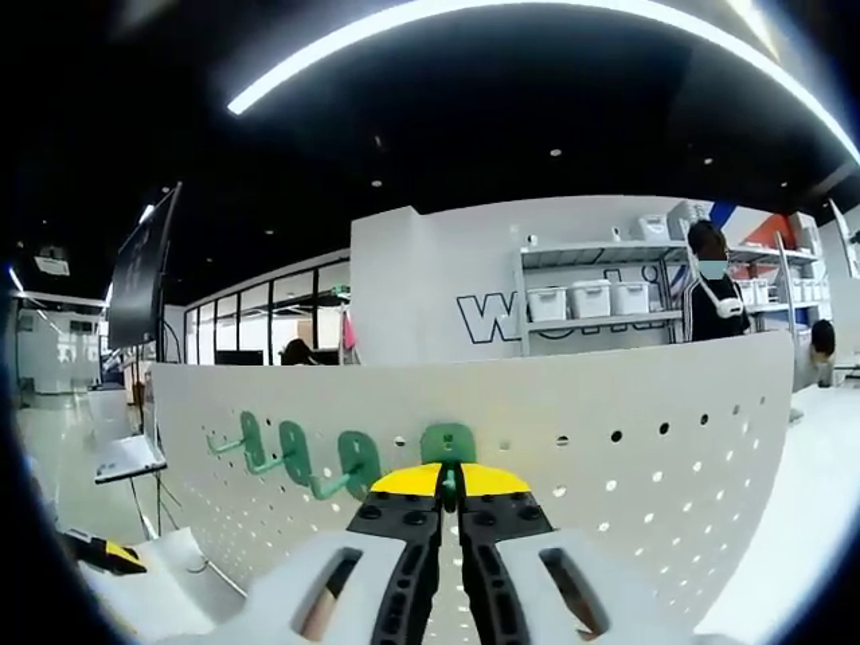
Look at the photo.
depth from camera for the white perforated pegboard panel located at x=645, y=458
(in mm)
99 mm or so.
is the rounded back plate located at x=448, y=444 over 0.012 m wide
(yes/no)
Yes
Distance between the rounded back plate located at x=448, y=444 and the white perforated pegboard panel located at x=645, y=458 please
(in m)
I'd say 0.096 m.
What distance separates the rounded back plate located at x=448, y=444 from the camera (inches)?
The camera is 4.7 in from the rounded back plate located at x=448, y=444.
